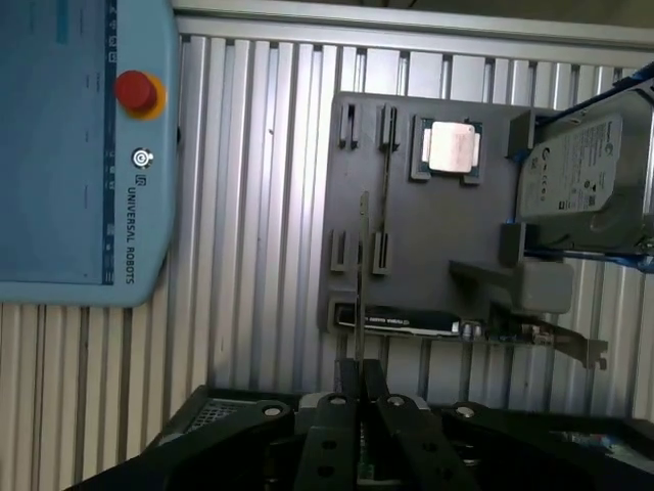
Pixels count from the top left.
(1) Check whether the camera can see a grey tray.
Solution: yes
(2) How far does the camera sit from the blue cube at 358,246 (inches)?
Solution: This image doesn't seem to have a blue cube in it.
